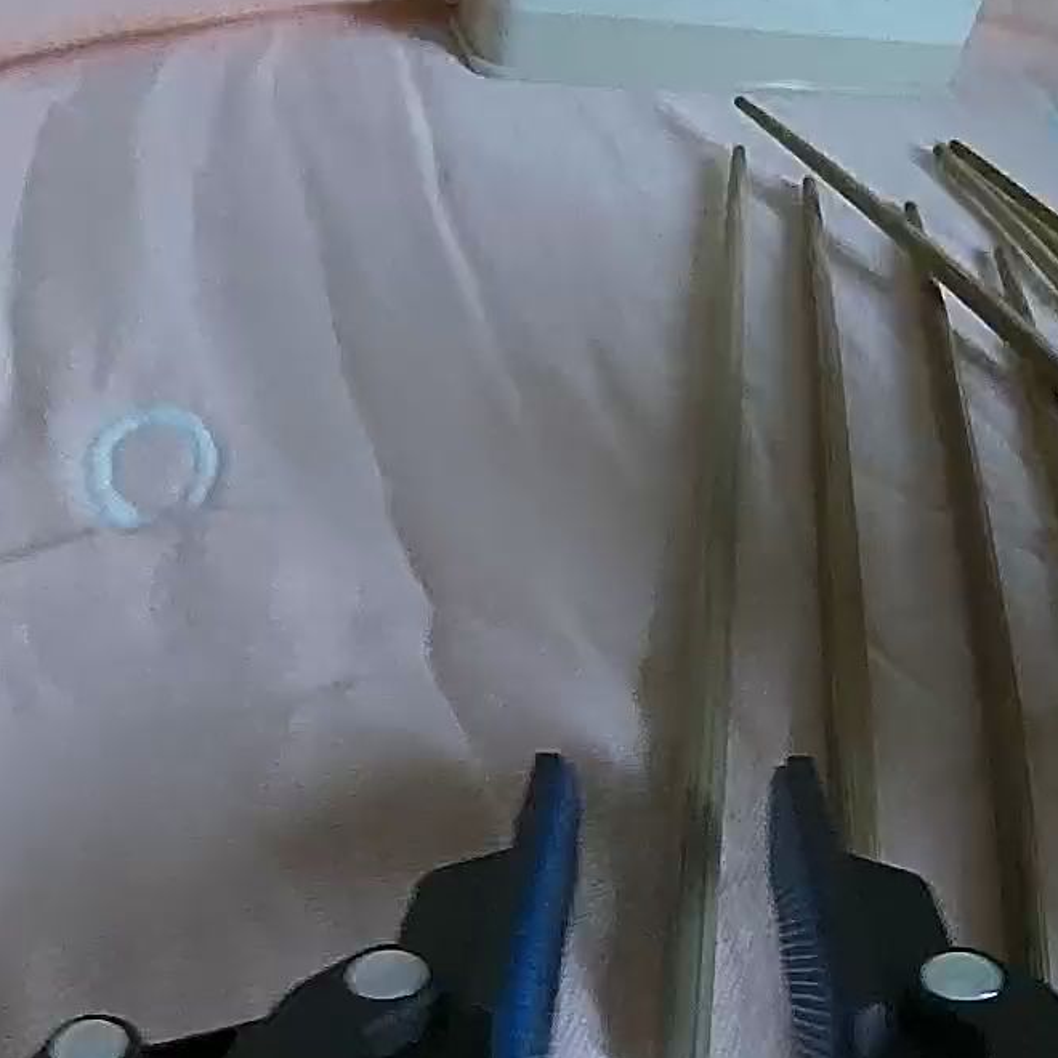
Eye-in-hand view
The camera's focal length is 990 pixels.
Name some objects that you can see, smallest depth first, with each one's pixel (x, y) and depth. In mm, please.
wooden chopstick: [843, 637]; 168 mm
wooden chopstick: [993, 658]; 171 mm

